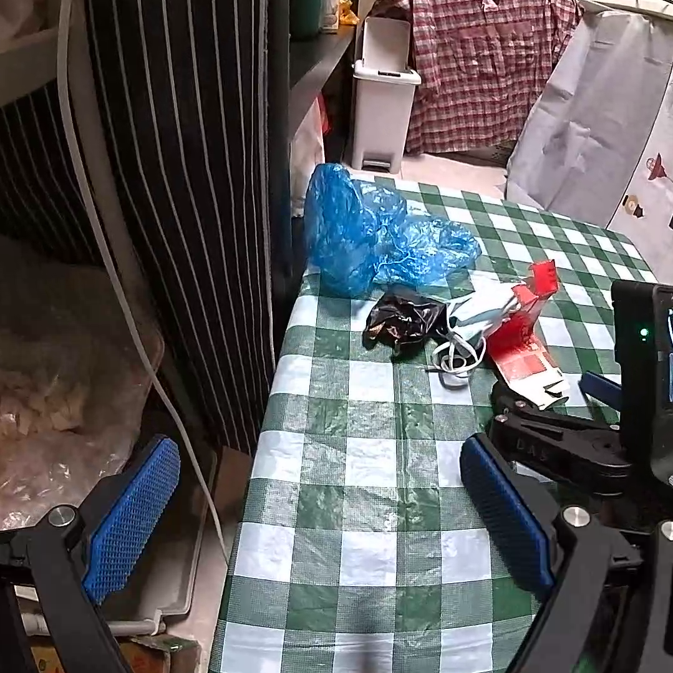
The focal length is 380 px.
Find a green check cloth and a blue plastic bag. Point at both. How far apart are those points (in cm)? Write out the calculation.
Green check cloth: at (374, 611), depth ≈ 15.7 cm
Blue plastic bag: at (363, 236), depth ≈ 26.4 cm
Gap across the image ≈ 21.0 cm
Depth gap = 26.4 - 15.7 = 10.7 cm
Distance = sqrt(gap across the image^2 + depth gap^2) = sqrt(21.0^2 + 10.7^2) = 23.6 cm
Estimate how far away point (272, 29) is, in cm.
15.5
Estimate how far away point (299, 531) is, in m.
0.186
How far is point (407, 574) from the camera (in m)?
0.171
